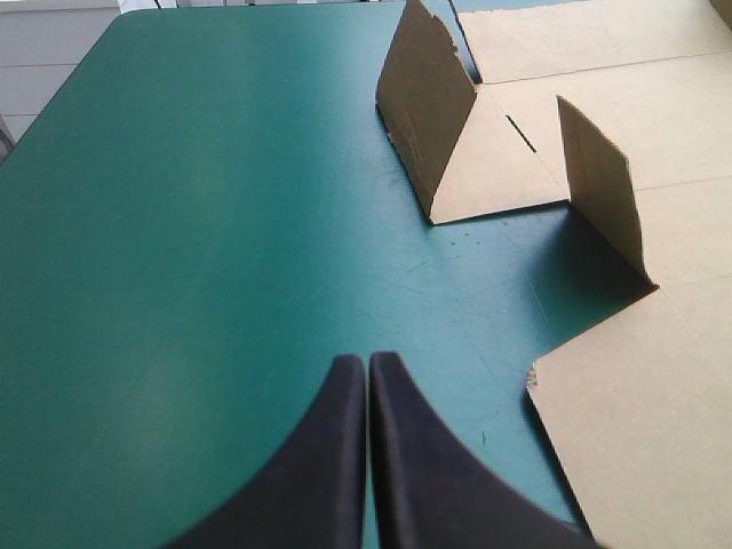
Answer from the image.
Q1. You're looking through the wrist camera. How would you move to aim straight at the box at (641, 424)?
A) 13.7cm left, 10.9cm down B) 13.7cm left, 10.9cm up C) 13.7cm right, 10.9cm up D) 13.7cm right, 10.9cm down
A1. D

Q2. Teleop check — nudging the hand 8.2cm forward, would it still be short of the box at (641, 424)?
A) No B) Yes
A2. B

